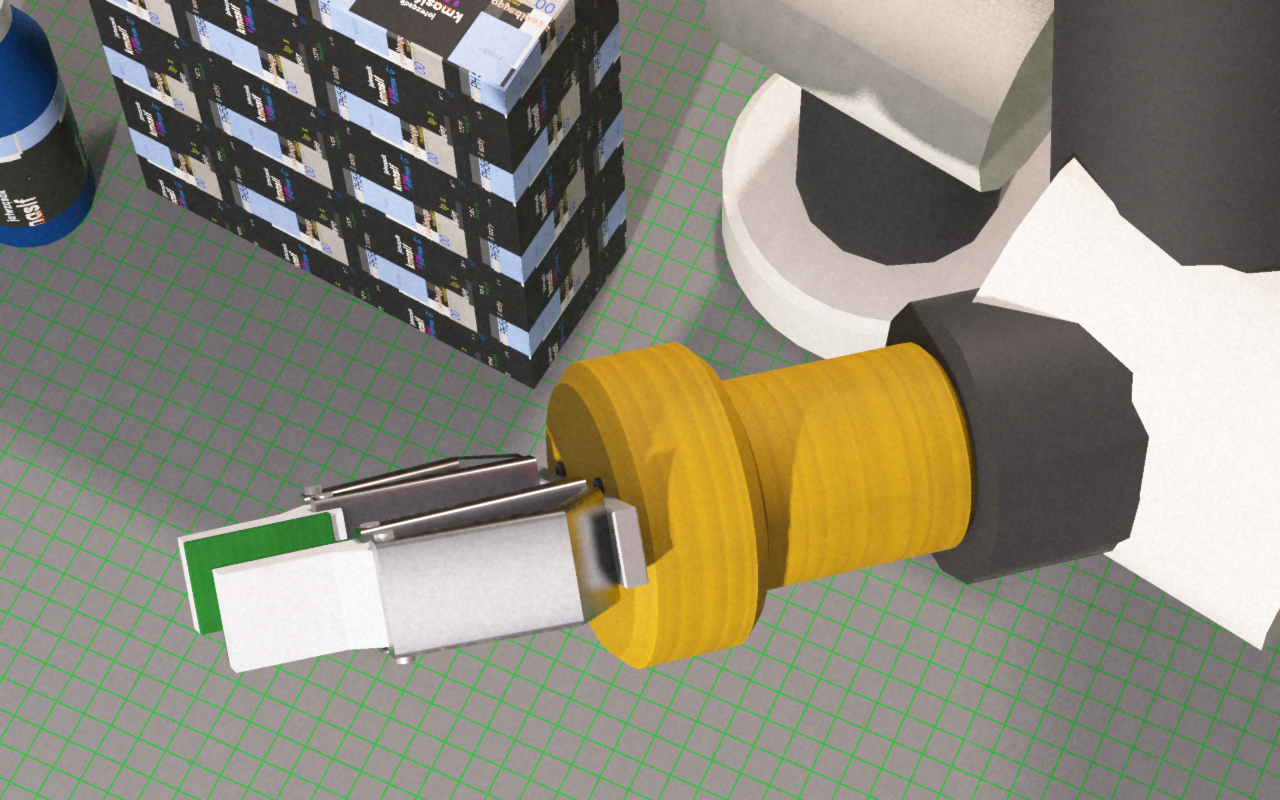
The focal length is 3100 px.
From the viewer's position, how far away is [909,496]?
75.6cm

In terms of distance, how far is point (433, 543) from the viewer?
2.291ft

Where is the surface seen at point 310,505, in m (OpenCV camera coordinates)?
(-0.083, 0.026, 0.777)

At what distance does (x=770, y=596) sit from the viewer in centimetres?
105.8

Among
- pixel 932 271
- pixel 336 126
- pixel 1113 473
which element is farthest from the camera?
pixel 932 271

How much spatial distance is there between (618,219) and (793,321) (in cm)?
7.1

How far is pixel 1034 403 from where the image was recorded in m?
0.754

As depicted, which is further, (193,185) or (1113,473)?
(193,185)

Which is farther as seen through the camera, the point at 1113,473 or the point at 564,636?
the point at 564,636

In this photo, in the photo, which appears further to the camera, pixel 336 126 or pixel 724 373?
pixel 724 373

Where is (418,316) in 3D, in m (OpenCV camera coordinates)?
(-0.078, -0.029, 1.094)

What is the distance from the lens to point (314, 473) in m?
1.081

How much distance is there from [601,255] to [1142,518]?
35.6 centimetres

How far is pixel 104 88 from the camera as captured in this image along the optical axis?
1151 millimetres

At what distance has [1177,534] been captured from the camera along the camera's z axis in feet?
2.522

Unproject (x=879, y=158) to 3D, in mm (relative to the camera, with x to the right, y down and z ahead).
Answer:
(78, -79, 1014)

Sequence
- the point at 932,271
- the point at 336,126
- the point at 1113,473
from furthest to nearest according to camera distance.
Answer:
the point at 932,271 > the point at 336,126 > the point at 1113,473

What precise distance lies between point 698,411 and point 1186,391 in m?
0.122

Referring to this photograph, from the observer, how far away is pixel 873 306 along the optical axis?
3.501 ft

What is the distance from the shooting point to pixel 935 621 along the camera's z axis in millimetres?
1053

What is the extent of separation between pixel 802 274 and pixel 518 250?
119mm

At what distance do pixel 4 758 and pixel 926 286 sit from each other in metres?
0.351

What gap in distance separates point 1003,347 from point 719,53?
16.38 inches
